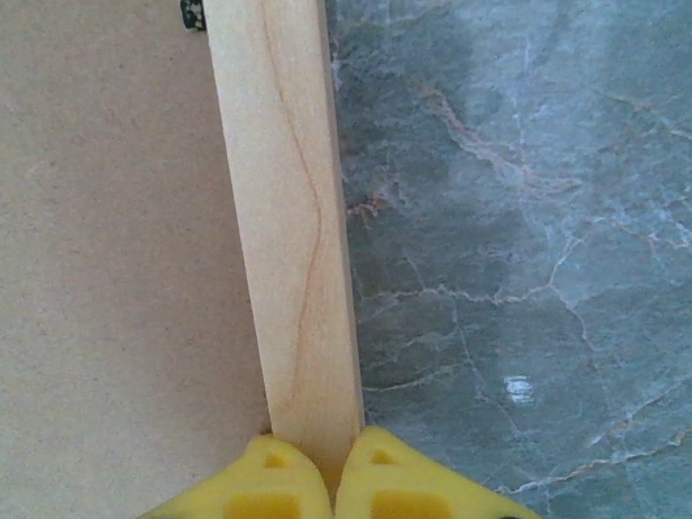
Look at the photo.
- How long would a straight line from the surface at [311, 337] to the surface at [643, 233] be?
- 60 millimetres
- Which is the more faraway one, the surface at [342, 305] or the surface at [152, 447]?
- the surface at [152, 447]
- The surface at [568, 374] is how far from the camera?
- 97 millimetres
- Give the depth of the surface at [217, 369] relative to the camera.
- 102 millimetres
